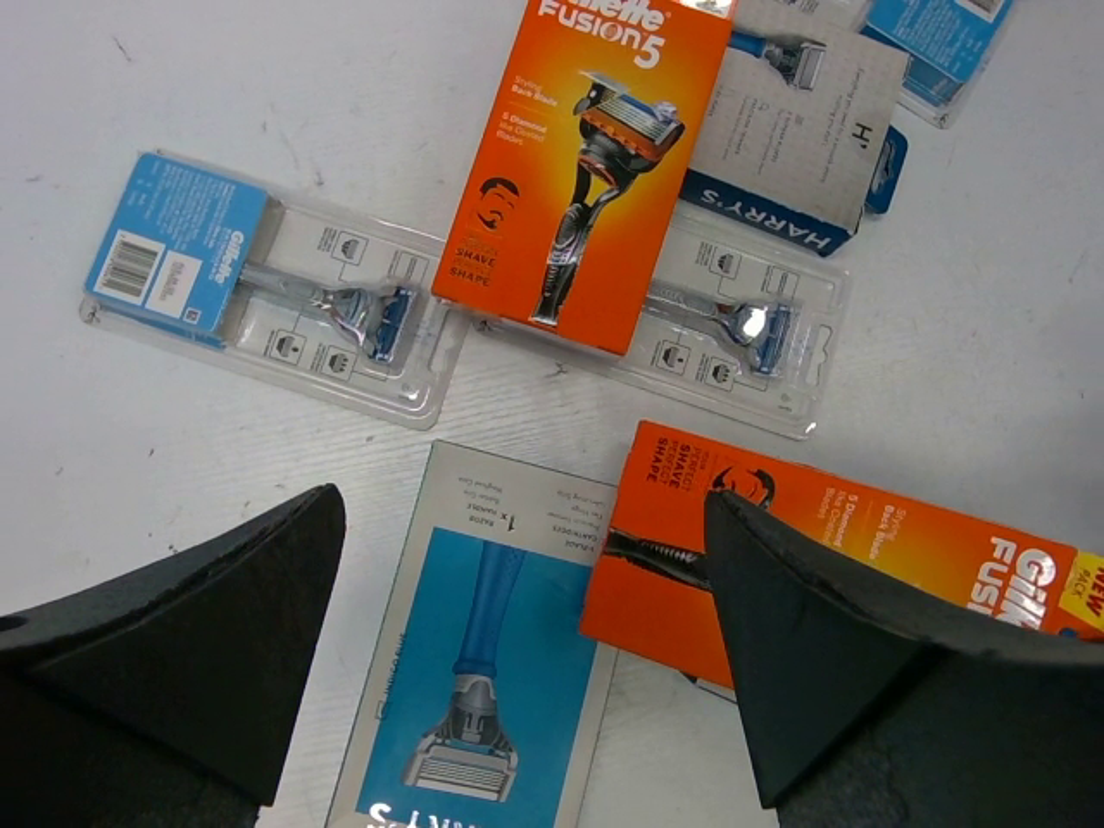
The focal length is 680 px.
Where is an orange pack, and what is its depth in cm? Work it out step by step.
Pixel: (561, 223)
Edges: (490, 117), (681, 180)
Span in the image = sqrt((681 - 490)**2 + (180 - 117)**2) = 201 px
Real span ~ 9.8 cm
Depth = focal length * real span / span in the image = 680 * 9.8 / 201 = 33.2 cm
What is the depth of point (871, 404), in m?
0.380
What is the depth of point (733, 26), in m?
0.365
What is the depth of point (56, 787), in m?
0.066
